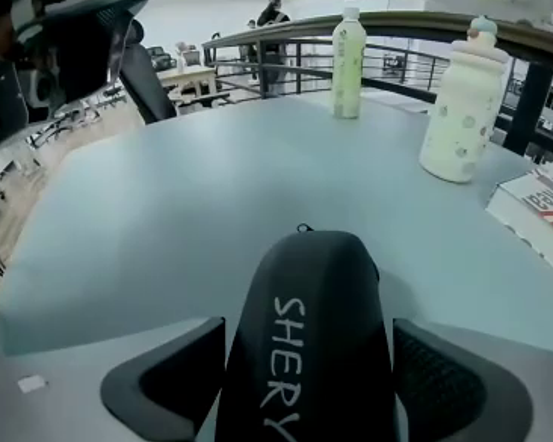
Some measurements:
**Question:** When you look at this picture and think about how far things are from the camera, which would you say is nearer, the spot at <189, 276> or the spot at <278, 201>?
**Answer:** the spot at <189, 276>

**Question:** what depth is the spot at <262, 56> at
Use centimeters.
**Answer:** about 126.4cm

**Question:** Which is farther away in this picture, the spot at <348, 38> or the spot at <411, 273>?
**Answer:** the spot at <348, 38>

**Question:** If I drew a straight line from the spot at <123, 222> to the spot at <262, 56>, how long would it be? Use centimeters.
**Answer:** about 147.2cm

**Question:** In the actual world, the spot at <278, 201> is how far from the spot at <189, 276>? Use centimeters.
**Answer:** about 11.5cm

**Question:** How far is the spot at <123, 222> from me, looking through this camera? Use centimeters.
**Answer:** about 23.6cm

